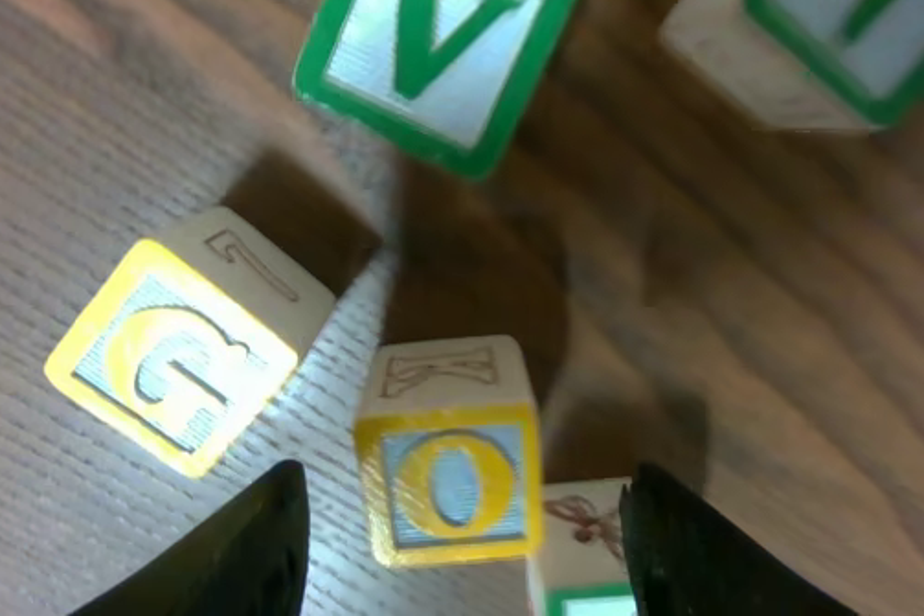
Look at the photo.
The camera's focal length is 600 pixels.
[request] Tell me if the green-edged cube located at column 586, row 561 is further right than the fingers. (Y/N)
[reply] Y
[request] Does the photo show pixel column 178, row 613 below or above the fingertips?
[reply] Pixel column 178, row 613 appears below the fingertips in the photo.
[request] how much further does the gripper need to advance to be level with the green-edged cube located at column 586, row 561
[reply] Around 1 centimeter to go.
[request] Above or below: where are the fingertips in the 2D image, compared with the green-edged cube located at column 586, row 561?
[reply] The fingertips appear above the green-edged cube located at column 586, row 561 in the 2D image.
